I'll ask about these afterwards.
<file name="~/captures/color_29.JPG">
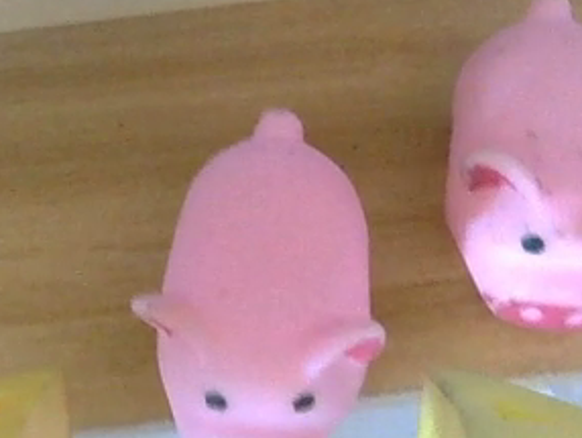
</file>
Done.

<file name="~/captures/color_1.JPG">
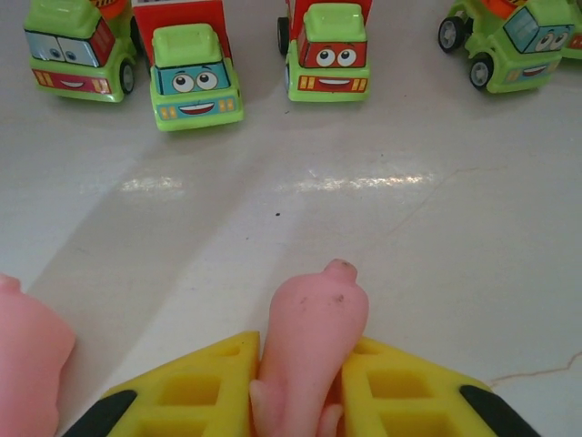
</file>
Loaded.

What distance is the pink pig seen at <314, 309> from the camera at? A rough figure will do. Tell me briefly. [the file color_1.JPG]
About 0.08 meters from the camera.
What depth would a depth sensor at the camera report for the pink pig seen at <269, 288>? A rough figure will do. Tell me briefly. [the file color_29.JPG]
Somewhere near 0.11 meters.
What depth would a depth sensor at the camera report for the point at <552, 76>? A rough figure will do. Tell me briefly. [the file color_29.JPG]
0.12 meters.
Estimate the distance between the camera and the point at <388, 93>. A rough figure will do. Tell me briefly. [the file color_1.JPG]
0.14 meters.
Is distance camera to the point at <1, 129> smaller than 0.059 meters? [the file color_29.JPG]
No.
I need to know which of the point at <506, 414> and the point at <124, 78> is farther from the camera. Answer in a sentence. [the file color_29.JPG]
The point at <124, 78> is further away.
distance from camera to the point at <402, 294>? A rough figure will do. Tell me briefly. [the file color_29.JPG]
About 0.13 meters from the camera.
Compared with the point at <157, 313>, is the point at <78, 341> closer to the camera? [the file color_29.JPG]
No.
